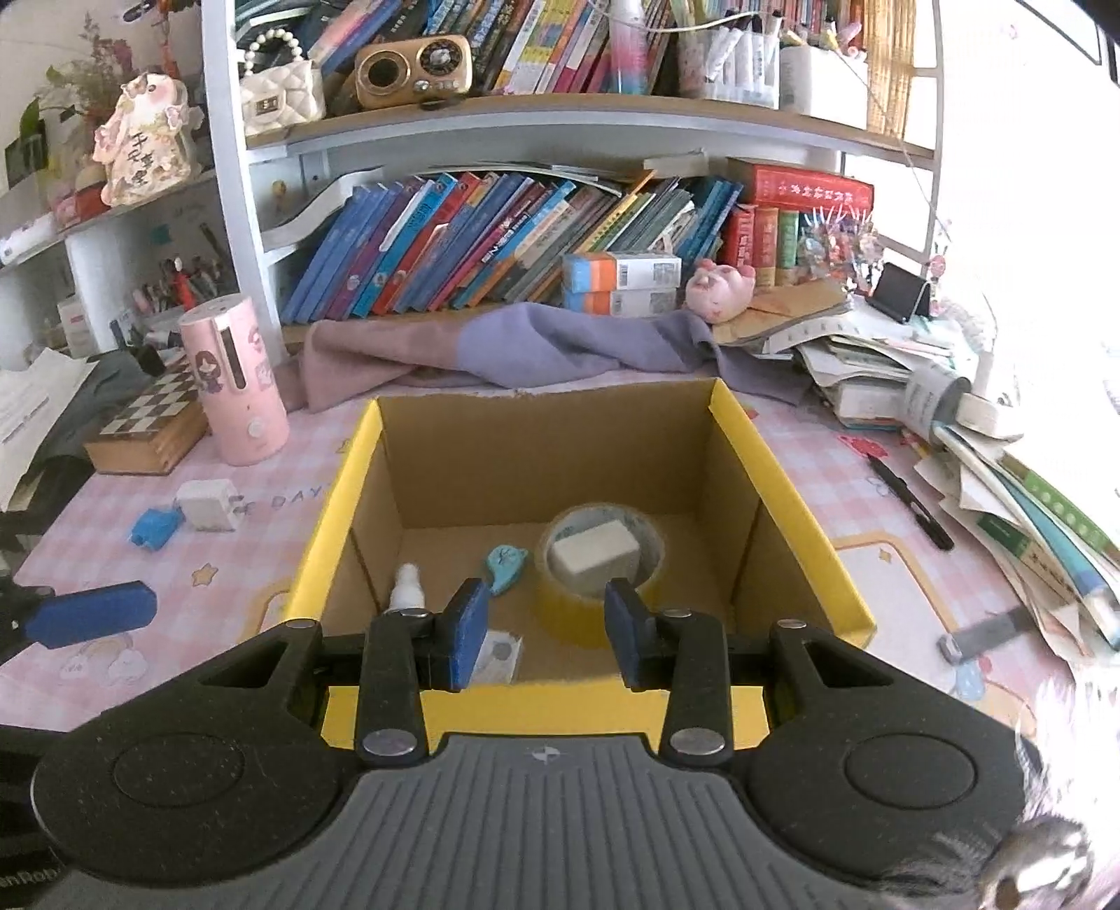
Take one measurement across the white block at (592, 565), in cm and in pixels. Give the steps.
Physical size ≈ 5.7 cm
Endpoints: (556, 578), (640, 548)
Size in pixels = sqrt((640 - 556)^2 + (578 - 548)^2) = 89 px
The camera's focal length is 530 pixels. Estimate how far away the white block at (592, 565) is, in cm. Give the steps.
Depth = focal length * physical size / size in pixels = 530 * 5.7 / 89 = 33.9 cm
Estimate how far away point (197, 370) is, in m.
0.424
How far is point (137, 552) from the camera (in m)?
0.382
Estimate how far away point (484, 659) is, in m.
0.291
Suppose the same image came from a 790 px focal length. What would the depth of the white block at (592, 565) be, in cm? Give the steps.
Depth = focal length * physical size / size in pixels = 790 * 5.7 / 89 = 50.6 cm
